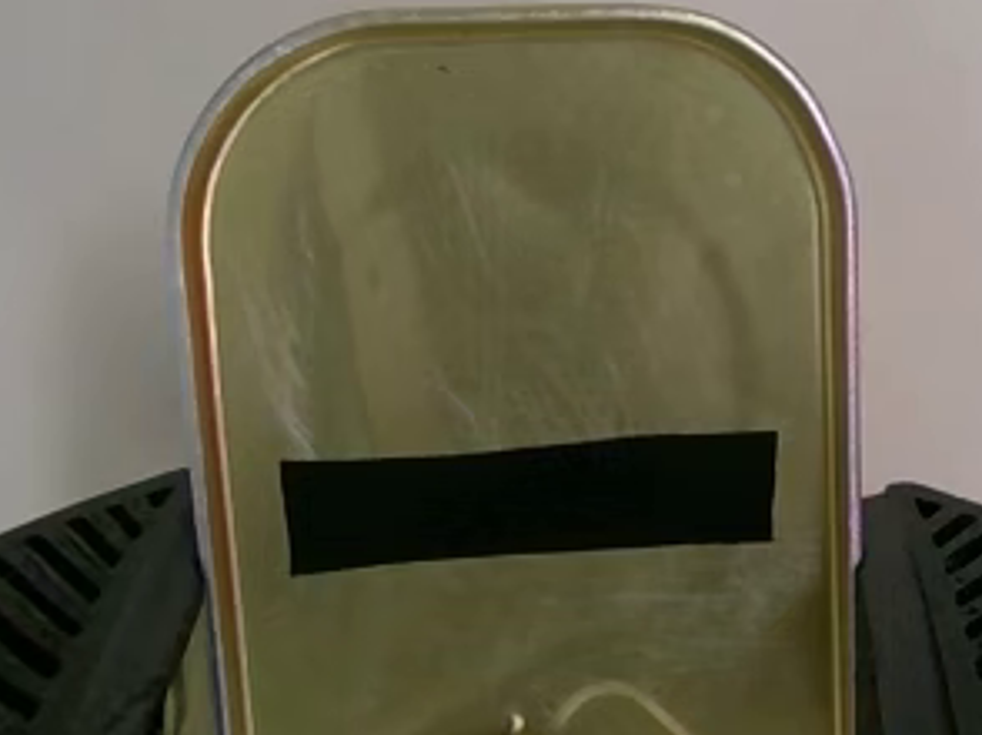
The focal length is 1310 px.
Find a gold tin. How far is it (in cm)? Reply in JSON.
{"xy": [519, 258], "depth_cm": 11.3}
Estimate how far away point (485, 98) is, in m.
0.111
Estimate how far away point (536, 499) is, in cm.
11.5
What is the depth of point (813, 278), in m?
0.115
